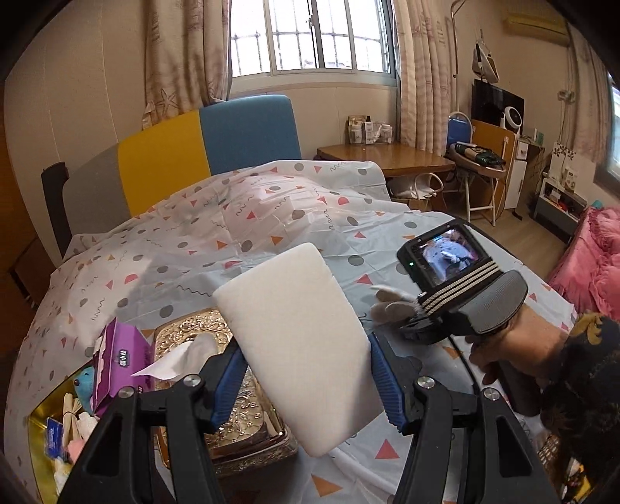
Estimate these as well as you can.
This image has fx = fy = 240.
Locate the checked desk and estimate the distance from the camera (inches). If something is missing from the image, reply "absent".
absent
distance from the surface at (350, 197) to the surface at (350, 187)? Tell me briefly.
Straight line: 6.1 inches.
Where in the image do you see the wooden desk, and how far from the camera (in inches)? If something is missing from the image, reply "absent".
(388, 159), 36.7 inches
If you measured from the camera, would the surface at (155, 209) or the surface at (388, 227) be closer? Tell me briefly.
Closer: the surface at (388, 227)
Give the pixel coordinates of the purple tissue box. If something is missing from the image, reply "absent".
(120, 361)
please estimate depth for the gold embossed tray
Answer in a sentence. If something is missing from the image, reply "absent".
The gold embossed tray sits about 8.9 inches away.
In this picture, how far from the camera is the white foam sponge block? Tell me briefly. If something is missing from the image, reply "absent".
Maybe 4.0 inches.
